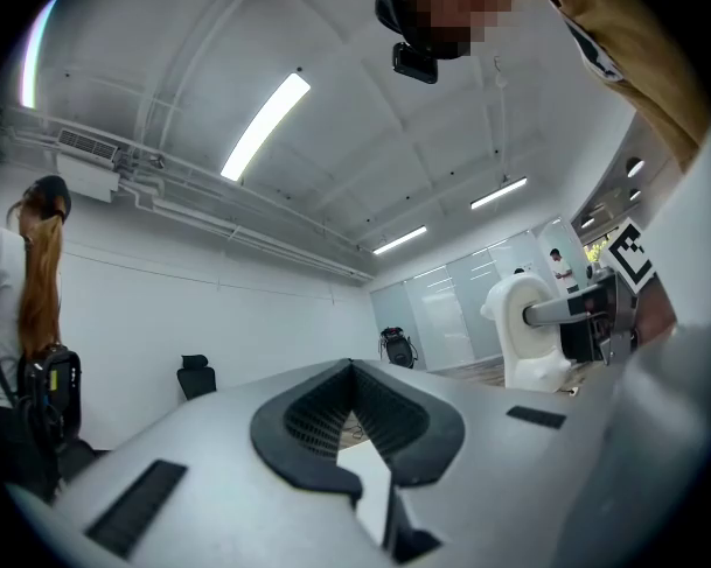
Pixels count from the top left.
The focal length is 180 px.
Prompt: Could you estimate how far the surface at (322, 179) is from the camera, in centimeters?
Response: about 276.4 centimeters

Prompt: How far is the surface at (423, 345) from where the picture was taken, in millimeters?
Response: about 4254 millimeters

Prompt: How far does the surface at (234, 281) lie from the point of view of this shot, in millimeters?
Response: about 2348 millimeters

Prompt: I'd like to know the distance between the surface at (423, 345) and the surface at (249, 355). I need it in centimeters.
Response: about 388.4 centimeters

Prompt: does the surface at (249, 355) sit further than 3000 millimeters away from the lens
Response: no

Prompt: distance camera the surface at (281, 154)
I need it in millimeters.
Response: about 2116 millimeters

